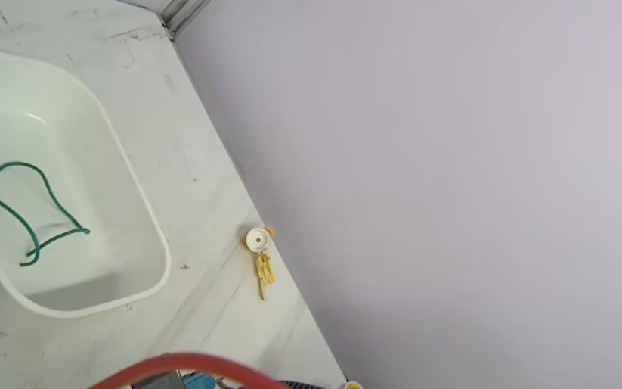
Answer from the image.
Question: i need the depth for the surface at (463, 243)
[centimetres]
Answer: 72.4 centimetres

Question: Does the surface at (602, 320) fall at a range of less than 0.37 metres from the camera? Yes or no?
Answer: no

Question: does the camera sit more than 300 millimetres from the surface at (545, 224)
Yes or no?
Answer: yes

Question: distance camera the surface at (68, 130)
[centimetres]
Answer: 57.5 centimetres

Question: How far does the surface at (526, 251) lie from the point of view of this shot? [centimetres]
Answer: 68.0 centimetres

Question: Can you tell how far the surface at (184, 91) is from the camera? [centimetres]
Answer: 82.2 centimetres

